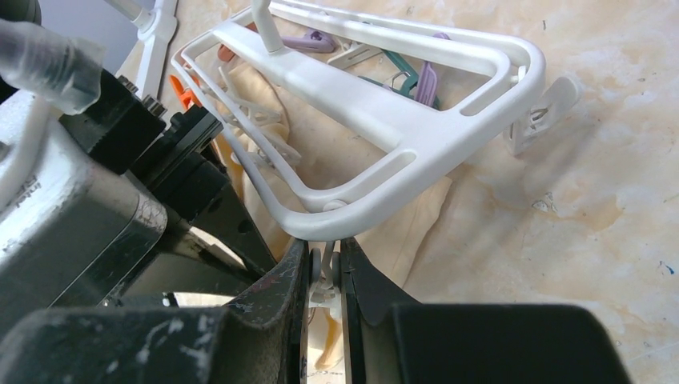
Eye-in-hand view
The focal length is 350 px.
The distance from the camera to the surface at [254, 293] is eighty-five millimetres.
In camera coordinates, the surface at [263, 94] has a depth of three hundred twenty-seven millimetres.
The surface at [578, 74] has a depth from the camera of one hundred ninety-nine millimetres.
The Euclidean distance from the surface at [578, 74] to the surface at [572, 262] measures one hundred nine millimetres.
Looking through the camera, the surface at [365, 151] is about two hundred sixty-five millimetres away.
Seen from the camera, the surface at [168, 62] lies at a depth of four hundred ninety-five millimetres.
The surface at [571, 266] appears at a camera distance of one hundred seventy-five millimetres.
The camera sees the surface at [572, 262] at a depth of one hundred seventy-six millimetres.
